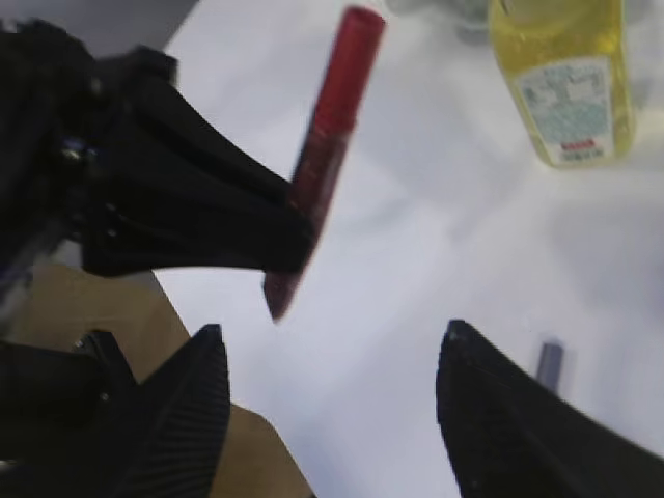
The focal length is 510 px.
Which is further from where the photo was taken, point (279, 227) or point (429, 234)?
point (429, 234)

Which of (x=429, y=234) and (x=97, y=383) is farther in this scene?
(x=97, y=383)

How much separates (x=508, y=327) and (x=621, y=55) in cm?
18.0

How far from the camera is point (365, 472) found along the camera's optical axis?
0.37 metres

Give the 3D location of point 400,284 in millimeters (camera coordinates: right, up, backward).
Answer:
(52, -43, -397)

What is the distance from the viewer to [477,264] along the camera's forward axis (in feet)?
1.21

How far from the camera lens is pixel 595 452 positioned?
0.225 feet

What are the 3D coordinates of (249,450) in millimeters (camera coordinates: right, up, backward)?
(-71, -184, -425)

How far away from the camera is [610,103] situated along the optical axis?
0.913 ft

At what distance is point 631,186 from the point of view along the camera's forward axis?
332 millimetres

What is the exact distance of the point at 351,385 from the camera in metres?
0.40

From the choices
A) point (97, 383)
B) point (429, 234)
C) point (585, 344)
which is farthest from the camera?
point (97, 383)

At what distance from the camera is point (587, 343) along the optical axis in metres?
0.32

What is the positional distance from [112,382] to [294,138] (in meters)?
0.31

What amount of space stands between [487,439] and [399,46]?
42.5 cm

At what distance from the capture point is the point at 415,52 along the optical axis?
0.45 metres

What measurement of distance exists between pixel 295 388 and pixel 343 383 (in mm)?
47
